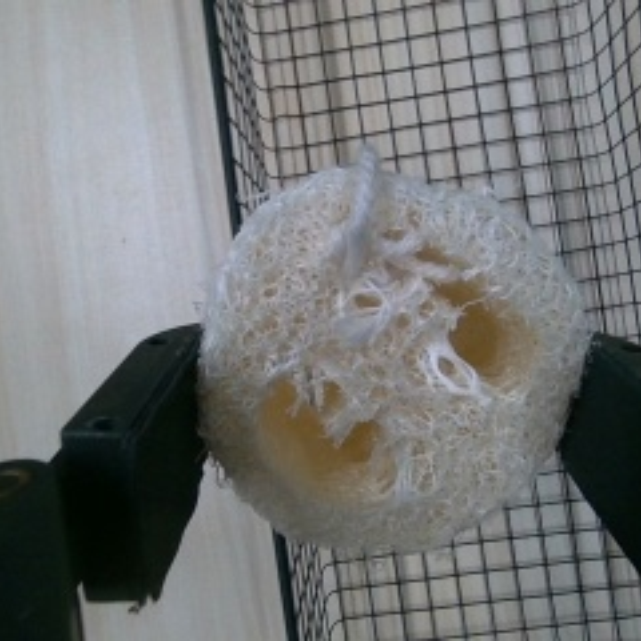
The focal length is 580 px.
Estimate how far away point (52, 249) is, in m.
0.266
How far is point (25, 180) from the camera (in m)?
0.268
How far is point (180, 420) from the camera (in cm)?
7.8
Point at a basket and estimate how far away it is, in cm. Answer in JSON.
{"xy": [535, 100], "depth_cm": 25.0}
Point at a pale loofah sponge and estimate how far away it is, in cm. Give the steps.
Position in the image: (396, 327)
Endpoints: (318, 541), (450, 191)
Apparent span = sqrt((450 - 318)**2 + (541 - 191)**2) = 374 px
Actual span ~ 4.8 cm
Distance = focal length * actual span / apparent span = 580 * 4.8 / 374 = 7.4 cm
